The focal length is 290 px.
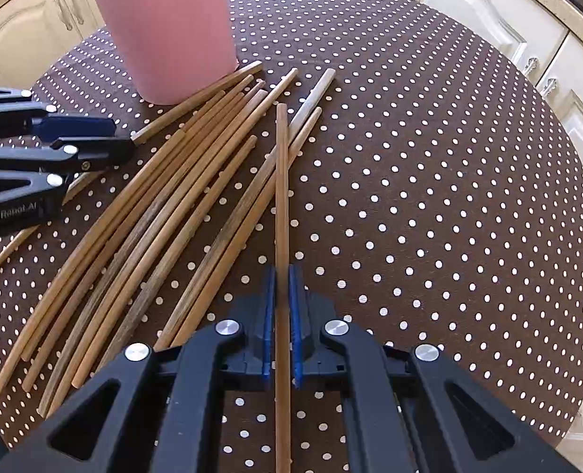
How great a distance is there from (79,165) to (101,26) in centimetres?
92.6

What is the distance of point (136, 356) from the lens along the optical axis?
0.07m

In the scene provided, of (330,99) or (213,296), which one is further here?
(330,99)

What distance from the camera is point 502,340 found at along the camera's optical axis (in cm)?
13.1

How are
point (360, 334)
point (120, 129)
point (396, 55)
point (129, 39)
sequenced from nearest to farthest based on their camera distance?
1. point (360, 334)
2. point (129, 39)
3. point (120, 129)
4. point (396, 55)

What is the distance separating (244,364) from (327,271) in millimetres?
81

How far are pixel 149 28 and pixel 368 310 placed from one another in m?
0.20

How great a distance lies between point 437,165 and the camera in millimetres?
167

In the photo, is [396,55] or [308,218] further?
[396,55]

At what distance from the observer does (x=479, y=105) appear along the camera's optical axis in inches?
7.32

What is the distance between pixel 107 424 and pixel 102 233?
0.407 ft

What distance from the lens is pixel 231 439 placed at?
0.12 meters

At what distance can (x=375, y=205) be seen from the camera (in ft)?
0.52

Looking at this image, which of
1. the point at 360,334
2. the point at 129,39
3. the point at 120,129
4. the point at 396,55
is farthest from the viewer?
the point at 396,55

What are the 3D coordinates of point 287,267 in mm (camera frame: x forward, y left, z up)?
(125, 2, -13)

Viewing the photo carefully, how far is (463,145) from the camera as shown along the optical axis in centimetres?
17.2

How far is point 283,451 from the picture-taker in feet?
0.34

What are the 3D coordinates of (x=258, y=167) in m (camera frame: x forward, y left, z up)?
(0.166, 0.019, 0.040)

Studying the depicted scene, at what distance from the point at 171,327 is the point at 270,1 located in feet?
1.00

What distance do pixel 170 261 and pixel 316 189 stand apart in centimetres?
8.8

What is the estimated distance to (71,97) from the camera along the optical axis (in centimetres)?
18.2

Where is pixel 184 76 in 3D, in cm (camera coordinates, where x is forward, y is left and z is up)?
(16.2, 7.1, 10.4)

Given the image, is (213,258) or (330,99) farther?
(330,99)
